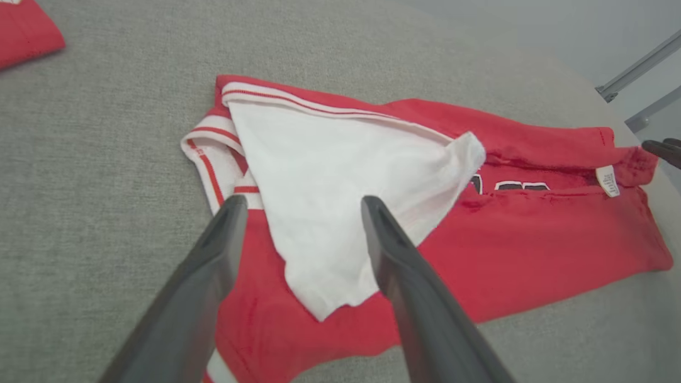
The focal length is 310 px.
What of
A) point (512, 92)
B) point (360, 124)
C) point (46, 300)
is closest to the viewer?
point (46, 300)

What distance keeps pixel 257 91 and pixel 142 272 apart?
0.118 m

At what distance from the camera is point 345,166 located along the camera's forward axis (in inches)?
7.47

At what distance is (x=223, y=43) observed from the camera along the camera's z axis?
216 millimetres

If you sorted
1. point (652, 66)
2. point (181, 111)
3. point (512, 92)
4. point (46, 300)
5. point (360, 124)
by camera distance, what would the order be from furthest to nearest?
point (652, 66) → point (512, 92) → point (360, 124) → point (181, 111) → point (46, 300)

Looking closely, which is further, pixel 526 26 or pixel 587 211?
pixel 526 26

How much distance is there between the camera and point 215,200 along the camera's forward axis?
155mm

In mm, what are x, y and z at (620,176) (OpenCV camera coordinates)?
(283, -15, 321)

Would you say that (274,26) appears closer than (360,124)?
No

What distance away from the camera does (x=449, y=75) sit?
1.053 ft

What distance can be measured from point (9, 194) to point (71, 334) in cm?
7.1

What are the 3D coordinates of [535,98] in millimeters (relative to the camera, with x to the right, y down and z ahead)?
(238, -114, 385)

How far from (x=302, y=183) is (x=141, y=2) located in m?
0.187

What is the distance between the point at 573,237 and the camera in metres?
0.258

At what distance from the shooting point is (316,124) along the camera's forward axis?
0.195 m

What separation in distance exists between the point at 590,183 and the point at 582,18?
80.3cm

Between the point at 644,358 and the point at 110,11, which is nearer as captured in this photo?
the point at 110,11

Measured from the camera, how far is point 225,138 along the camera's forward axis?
165 millimetres

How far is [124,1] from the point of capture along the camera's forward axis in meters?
0.201

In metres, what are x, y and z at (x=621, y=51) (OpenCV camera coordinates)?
(0.869, -0.435, 0.961)

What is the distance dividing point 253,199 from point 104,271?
7.5 centimetres

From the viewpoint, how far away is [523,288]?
214 mm

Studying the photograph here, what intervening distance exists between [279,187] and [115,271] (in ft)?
0.284
